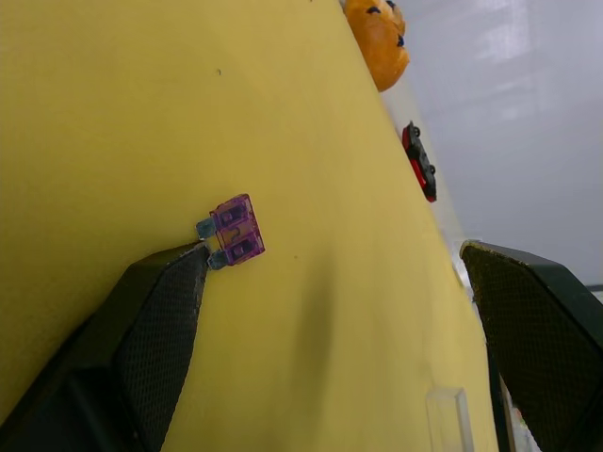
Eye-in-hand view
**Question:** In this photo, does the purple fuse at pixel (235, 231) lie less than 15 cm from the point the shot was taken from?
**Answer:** Yes

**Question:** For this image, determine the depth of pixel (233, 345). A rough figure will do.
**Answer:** 10 cm

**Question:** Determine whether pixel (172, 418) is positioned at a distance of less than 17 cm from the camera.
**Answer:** Yes

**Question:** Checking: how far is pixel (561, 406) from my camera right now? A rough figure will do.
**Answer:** 6 cm

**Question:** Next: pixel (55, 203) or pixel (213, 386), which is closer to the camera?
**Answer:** Pixel (55, 203)

